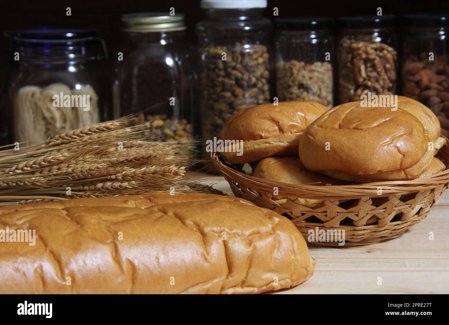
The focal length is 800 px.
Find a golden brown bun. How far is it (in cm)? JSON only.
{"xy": [366, 144], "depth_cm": 69.0}
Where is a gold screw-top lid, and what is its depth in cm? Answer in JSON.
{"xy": [152, 21], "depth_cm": 88.3}
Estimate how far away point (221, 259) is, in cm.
66.0
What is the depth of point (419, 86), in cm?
88.8
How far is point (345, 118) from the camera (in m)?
0.723
